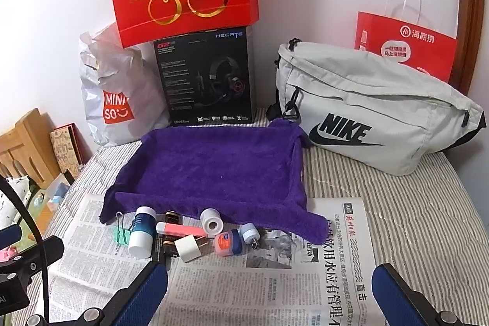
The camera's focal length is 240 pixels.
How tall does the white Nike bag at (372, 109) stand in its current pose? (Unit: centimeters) 18.9 centimeters.
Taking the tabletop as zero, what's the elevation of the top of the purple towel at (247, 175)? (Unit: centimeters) 4.0 centimeters.
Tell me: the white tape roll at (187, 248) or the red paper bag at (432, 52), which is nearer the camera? The white tape roll.
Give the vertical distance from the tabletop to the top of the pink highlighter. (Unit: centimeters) 2.9 centimeters.
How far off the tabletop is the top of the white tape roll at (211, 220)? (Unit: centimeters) 3.7 centimeters.
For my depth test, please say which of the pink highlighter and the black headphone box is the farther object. The black headphone box.
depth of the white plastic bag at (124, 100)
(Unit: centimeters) 42.5 centimeters.
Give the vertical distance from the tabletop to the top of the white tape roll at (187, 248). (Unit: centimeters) 2.4 centimeters.
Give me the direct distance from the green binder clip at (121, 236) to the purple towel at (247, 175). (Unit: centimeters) 24.4 centimeters.
